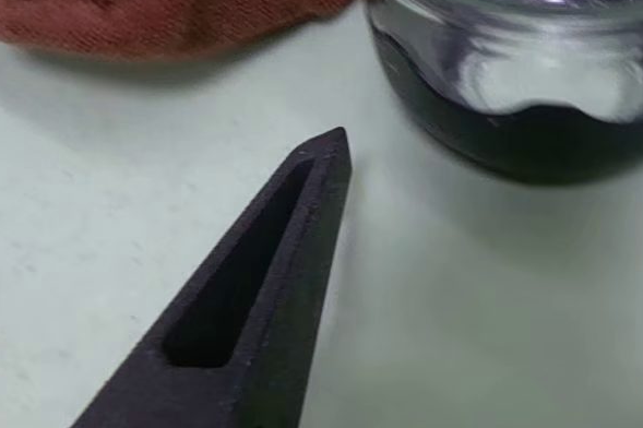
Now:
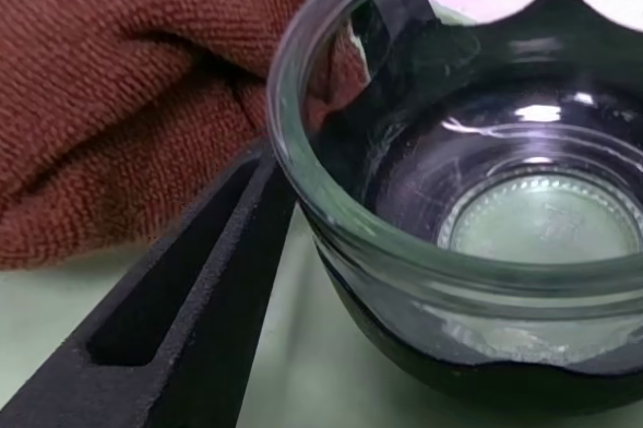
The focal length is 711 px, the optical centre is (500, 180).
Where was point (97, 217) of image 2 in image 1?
[184, 14]
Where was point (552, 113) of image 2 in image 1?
out of view
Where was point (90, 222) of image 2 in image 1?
[179, 16]
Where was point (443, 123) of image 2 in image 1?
out of view
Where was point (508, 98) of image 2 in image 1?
out of view
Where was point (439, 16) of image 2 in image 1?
out of view
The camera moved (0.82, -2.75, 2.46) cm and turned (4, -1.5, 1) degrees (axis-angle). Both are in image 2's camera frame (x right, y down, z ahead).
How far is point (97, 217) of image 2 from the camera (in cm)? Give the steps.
In image 1: (184, 14)
Lens distortion: small
Without the rotation = (184, 14) rotated by (-4, 1.5, -1) degrees = (208, 72)
Disparity in y = 72 - 217 = -145 px
Pixels from centre = 72 - 180 = -108 px
Depth = (focal length · move down - pixels from centre · move ahead) / disparity = (711 · (-2.75) - (-108) · 2.46) / (-145) = (-1955.25 - (-265.68)) / (-145) = -1689.57 / (-145) = 11.7 cm
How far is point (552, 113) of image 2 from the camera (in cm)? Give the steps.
In image 1: out of view, so can't triangulate
Depth ≈ 13.1 cm
